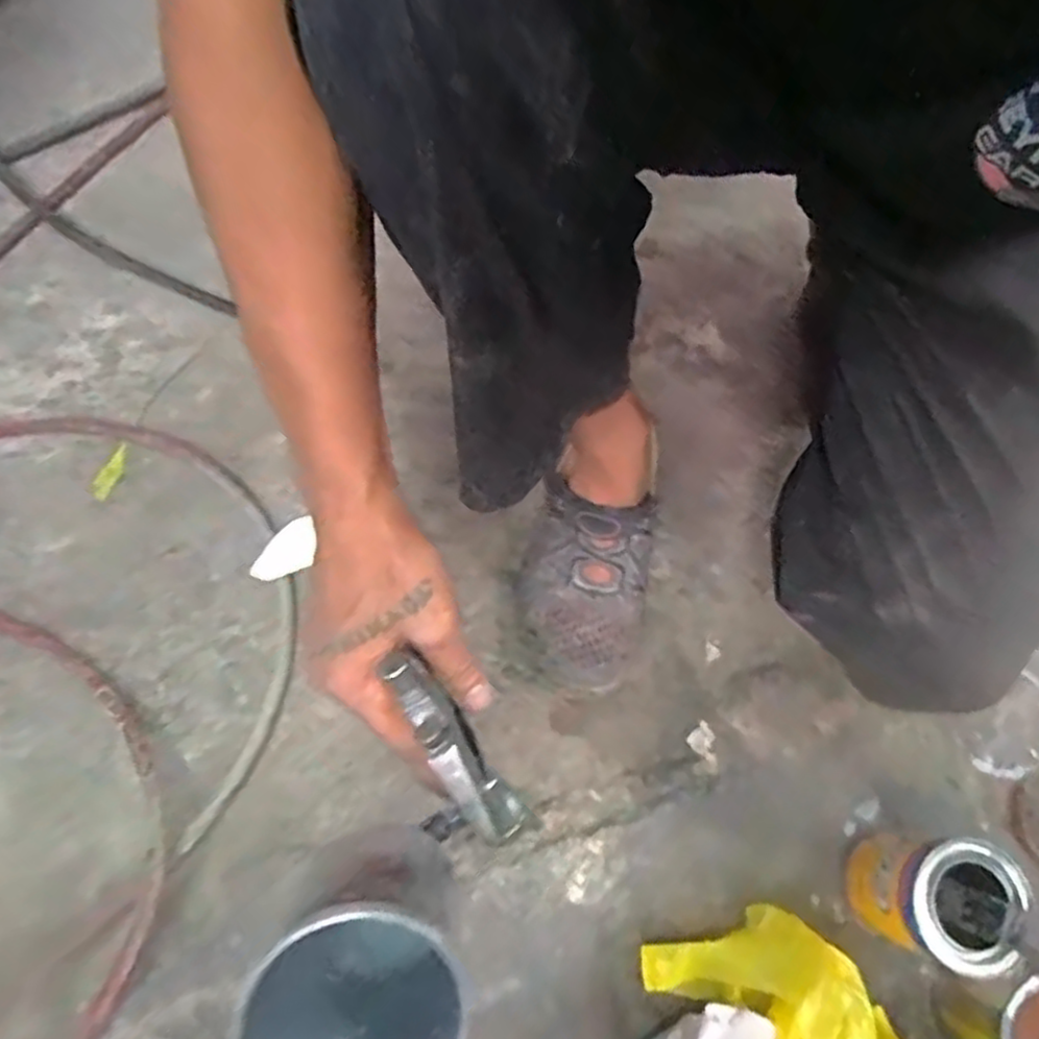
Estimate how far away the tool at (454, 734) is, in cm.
35.6
